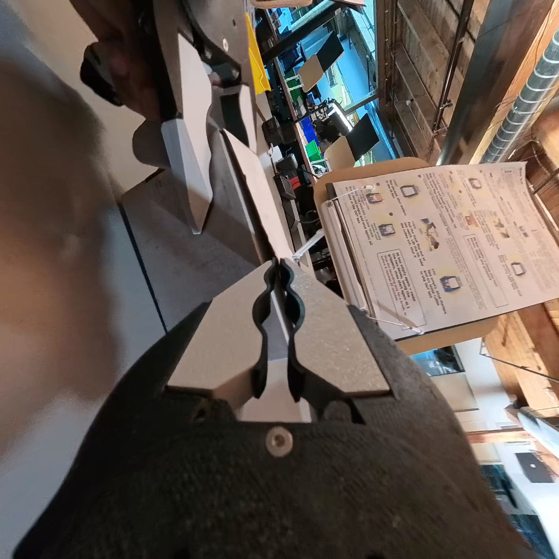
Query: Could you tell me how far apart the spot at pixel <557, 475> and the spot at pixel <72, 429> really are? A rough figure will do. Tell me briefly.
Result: ~7.92m
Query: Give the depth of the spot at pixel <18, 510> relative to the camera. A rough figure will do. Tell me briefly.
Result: 0.10m.
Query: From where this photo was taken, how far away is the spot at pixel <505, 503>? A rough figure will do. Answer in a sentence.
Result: It's about 4.75m away.
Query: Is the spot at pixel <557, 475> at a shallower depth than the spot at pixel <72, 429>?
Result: no
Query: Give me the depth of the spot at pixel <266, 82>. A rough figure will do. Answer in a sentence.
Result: The depth is 0.47m.
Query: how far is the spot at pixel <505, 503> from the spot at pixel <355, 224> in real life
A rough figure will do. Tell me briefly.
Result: About 7.76m.
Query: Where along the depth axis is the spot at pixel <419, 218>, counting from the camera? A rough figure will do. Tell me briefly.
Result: About 0.41m from the camera.
